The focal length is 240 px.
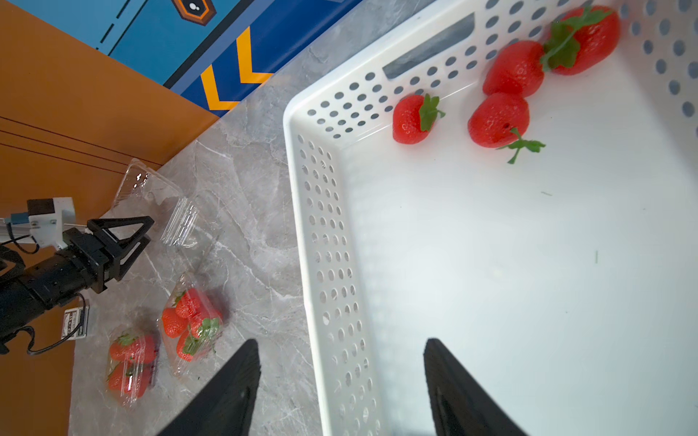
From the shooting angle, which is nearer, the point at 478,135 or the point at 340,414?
the point at 340,414

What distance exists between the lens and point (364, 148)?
0.27 metres

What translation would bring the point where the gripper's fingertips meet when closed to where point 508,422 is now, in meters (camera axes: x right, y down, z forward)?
(0.039, -0.004, -0.037)

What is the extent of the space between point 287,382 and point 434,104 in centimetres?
30.8

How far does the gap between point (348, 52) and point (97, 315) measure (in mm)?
730

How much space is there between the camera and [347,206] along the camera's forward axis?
0.876ft

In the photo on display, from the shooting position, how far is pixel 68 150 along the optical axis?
447 mm

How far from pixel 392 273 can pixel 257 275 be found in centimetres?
18.6

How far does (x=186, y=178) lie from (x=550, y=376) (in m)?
0.54

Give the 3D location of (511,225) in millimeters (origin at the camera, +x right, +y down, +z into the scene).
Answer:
(134, 10, 192)

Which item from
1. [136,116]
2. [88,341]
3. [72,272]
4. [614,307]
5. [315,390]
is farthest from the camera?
[88,341]

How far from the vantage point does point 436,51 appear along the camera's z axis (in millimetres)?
193

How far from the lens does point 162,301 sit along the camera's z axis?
43.0 cm

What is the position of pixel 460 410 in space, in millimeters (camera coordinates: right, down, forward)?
(33, 51, 67)

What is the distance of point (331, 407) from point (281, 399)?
0.15 m

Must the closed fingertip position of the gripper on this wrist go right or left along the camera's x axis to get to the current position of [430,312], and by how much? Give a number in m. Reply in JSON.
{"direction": "right", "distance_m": 0.077}

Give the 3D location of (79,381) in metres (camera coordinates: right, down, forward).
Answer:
(-0.589, 0.356, 0.549)

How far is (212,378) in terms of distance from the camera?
0.07 metres

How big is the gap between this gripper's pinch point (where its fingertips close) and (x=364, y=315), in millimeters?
146

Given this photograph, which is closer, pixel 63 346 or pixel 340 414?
pixel 340 414

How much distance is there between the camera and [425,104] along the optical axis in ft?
0.67

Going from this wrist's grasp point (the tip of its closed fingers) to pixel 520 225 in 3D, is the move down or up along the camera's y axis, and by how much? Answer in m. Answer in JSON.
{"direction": "up", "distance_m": 0.041}

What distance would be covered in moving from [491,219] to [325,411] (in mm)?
181

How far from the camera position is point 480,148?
21.1 centimetres

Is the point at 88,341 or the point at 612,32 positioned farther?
the point at 88,341

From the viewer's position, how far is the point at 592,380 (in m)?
0.16

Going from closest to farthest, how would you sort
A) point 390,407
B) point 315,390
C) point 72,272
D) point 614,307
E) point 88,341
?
1. point 614,307
2. point 390,407
3. point 315,390
4. point 72,272
5. point 88,341
